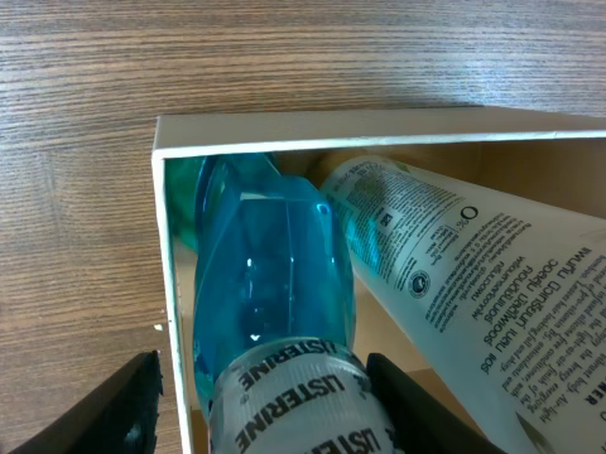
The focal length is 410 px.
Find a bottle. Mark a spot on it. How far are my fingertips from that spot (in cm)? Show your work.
Where the fingertips would meet: at (260, 372), depth ≈ 9.5 cm
Bottle: at (518, 284), depth ≈ 10.0 cm
Ahead = object depth - fingertip depth = 10.0 - 9.5 = 0.5 cm
Right of the fingertips ≈ 6.4 cm
Down from the fingertips ≈ -2.0 cm
Distance = √(ahead² + right² + down²) = √(0.5² + 6.4² + (-2.0)²) = 6.7 cm
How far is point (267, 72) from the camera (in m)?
0.198
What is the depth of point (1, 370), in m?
0.224
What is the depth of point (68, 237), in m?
0.206
